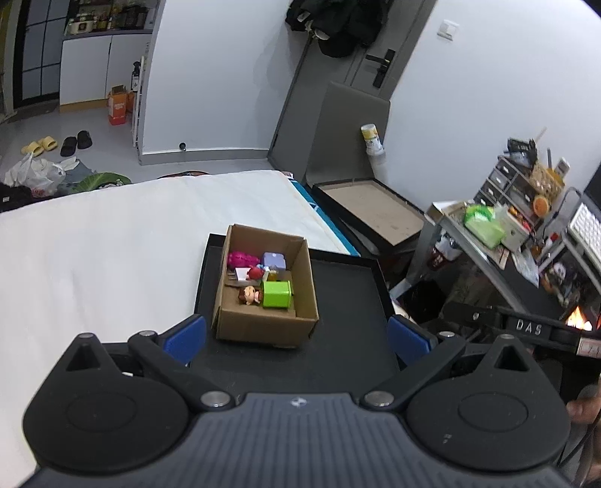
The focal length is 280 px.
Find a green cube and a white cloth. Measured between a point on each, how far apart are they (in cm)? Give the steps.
Green cube: pixel (276, 292), depth ~ 47.9 cm
White cloth: pixel (109, 263), depth ~ 45.8 cm
Gap across the image ~ 33.4 cm
Depth gap = 47.9 - 45.8 = 2.1 cm
Distance = sqrt(gap across the image**2 + depth gap**2) = sqrt(33.4**2 + 2.1**2) = 33.5 cm
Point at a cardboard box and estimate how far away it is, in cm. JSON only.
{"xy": [282, 327], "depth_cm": 40.2}
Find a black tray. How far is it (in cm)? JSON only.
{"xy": [347, 354], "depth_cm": 48.9}
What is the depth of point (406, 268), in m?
1.122
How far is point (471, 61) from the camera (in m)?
0.704
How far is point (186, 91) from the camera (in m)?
1.270
